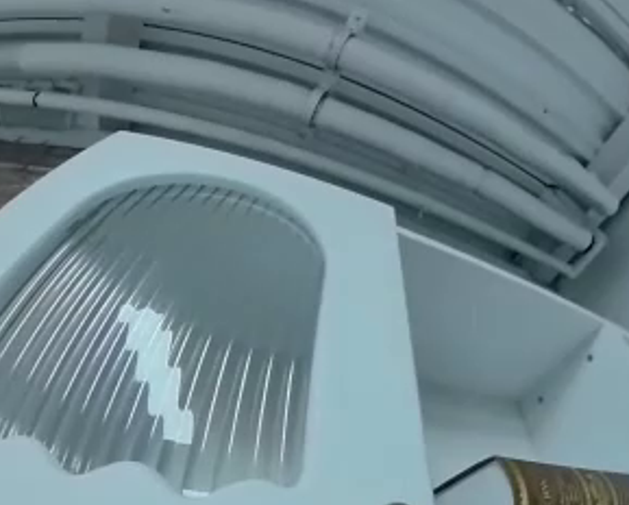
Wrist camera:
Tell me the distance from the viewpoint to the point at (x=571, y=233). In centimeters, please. around 91.3 centimeters
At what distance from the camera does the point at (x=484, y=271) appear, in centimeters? around 37.7 centimeters
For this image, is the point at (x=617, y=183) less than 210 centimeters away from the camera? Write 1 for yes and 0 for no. 1
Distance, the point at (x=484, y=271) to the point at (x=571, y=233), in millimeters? around 833 millimeters
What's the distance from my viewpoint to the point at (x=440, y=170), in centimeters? around 91.2 centimeters
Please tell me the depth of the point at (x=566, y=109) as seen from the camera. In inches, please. around 42.9 inches
